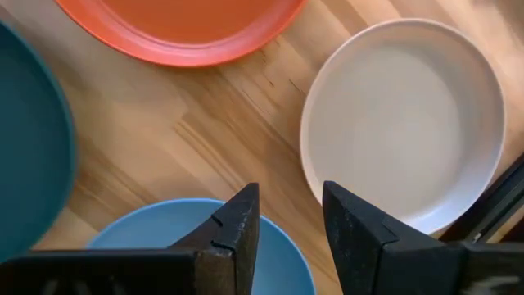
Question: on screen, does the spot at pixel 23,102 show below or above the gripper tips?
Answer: above

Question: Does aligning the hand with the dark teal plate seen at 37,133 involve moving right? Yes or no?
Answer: no

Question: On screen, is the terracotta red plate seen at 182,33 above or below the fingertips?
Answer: above

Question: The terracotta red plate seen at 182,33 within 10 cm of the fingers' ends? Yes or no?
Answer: no

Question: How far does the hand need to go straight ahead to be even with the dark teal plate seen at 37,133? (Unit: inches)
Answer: 3.4 in

